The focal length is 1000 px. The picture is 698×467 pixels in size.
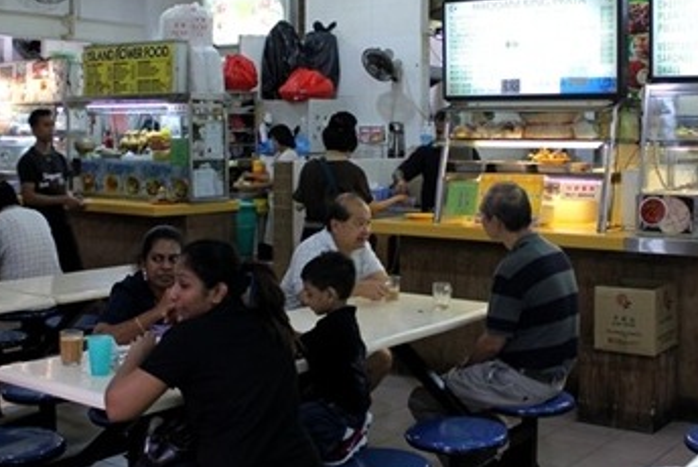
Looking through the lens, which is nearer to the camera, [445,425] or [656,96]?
[445,425]

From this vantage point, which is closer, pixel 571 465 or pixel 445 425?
pixel 445 425

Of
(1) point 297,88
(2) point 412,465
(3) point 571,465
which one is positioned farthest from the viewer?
(1) point 297,88

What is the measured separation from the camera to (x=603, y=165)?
5.82 meters

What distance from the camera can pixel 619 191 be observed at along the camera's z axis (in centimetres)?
581

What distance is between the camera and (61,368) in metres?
3.52

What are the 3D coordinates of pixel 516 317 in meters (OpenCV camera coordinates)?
(0.69, 0.35, 4.14)

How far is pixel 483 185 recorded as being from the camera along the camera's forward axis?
6151 millimetres

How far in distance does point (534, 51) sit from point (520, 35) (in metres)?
0.14

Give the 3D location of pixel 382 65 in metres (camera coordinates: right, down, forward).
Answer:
(0.33, -1.64, 9.75)

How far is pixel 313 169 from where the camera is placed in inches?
259

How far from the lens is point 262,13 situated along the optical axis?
35.4 feet

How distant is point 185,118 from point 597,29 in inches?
131

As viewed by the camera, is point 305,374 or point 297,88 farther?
point 297,88

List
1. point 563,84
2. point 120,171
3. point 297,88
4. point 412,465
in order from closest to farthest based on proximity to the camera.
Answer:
point 412,465 → point 563,84 → point 120,171 → point 297,88

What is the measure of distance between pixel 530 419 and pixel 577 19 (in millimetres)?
2630

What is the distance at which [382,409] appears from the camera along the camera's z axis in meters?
5.79

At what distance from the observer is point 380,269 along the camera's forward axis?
15.9 feet

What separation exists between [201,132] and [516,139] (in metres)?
2.75

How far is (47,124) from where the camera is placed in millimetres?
7832

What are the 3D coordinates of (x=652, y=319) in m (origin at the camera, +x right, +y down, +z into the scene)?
(1.57, 0.44, 5.19)

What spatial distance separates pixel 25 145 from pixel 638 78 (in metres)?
6.03

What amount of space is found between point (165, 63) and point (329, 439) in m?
4.95
